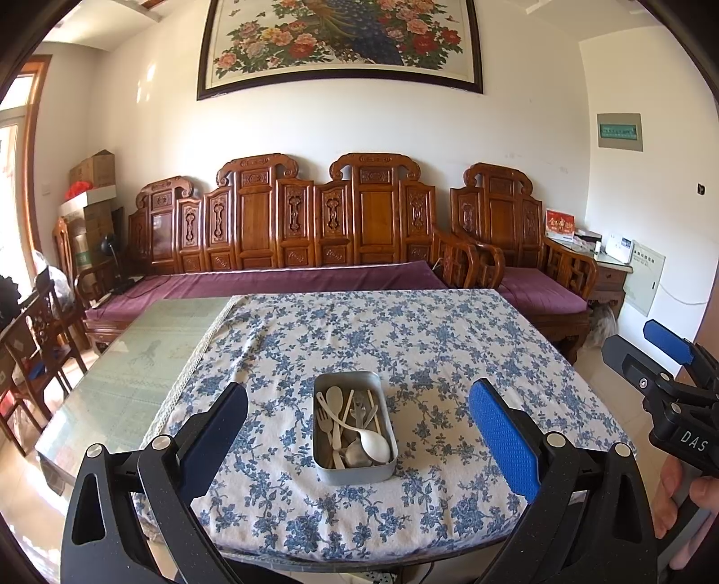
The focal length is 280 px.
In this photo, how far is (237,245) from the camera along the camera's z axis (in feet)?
4.995

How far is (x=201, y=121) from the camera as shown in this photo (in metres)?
1.261

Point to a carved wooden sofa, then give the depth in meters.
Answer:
[288, 234], 1.527 meters

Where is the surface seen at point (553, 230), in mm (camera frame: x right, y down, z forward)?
(1374, -530, 1546)

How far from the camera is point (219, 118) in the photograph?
1.273 metres

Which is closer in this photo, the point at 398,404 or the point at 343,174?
the point at 398,404

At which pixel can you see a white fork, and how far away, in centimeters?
(325, 420), 46.2 centimeters

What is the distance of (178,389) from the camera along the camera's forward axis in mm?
509

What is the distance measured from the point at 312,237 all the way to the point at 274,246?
230mm

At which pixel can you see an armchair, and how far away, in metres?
[530,252], 1.575 metres

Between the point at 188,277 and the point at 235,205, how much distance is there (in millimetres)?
521

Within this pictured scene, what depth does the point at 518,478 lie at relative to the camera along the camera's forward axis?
0.066m

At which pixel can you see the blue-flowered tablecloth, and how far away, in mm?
(432,351), 662 mm

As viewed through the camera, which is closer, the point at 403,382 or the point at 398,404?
the point at 398,404

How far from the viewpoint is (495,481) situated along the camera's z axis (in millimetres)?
336

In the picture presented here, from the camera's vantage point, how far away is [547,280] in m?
1.353

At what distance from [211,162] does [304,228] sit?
30.76 inches

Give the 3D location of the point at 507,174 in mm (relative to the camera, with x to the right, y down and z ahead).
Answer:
(958, -844, 1454)

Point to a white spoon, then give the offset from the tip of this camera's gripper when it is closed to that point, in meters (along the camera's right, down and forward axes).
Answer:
(375, 445), offset (0.026, 0.180, 0.256)

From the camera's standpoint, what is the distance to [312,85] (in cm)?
123.7

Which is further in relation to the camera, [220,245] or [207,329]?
[220,245]

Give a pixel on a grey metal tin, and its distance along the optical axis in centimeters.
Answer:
[380, 474], 34.4 centimeters

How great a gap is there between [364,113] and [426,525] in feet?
5.828
